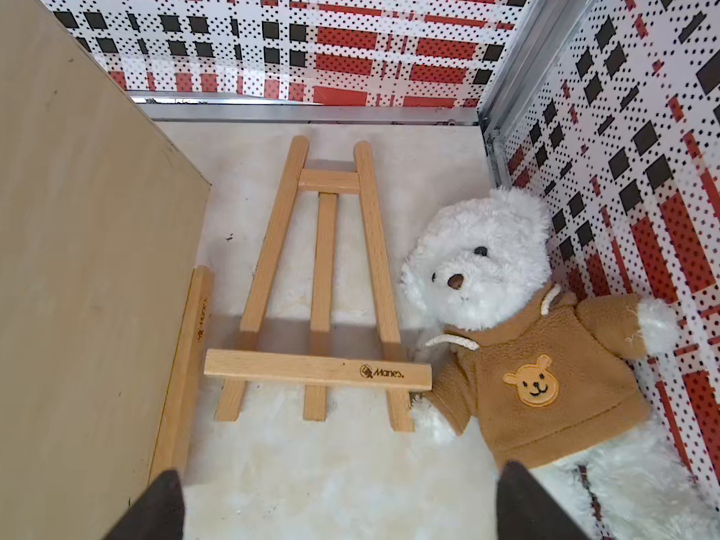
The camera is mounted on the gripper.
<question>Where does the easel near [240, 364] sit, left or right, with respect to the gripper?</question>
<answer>left</answer>
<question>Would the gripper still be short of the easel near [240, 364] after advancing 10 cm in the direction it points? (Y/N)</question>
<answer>Y</answer>
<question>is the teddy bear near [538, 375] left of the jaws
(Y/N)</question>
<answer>N</answer>
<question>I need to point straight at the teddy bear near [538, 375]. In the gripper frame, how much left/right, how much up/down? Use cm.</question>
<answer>16.1 right, 16.2 down</answer>
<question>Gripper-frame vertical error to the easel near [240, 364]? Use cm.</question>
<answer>16.7 down</answer>
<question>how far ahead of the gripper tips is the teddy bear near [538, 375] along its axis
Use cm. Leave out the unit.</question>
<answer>21.7</answer>
